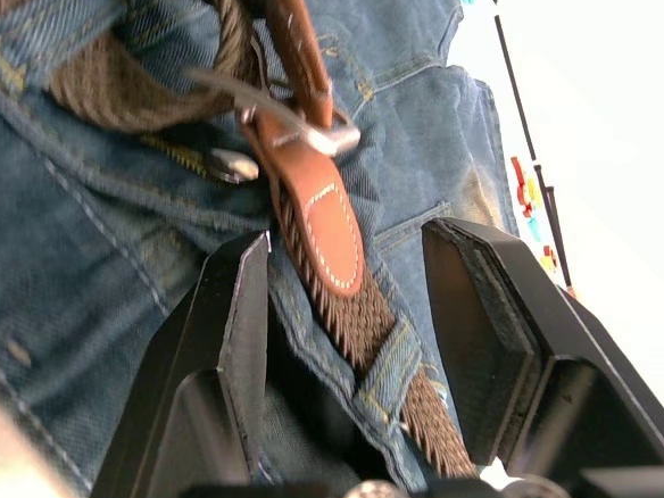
<question>Guess how far point (98, 100) is from the lens.</question>
<answer>From where the picture was taken, point (98, 100) is about 10cm away.</answer>
<question>Which is nearest the camera out of point (270, 5) and point (464, 118)?</question>
<answer>For point (270, 5) versus point (464, 118), closer to the camera is point (270, 5).</answer>
<question>How much distance separates the camera from point (656, 262)?</question>
<answer>The photo places point (656, 262) at a depth of 67cm.</answer>
<question>Depth reading at point (163, 43)?</question>
<answer>Along the camera's viewing axis, point (163, 43) is 12cm out.</answer>
<question>Could you estimate how far point (172, 176) is from the camera?</question>
<answer>Point (172, 176) lies at roughly 11cm from the camera.</answer>
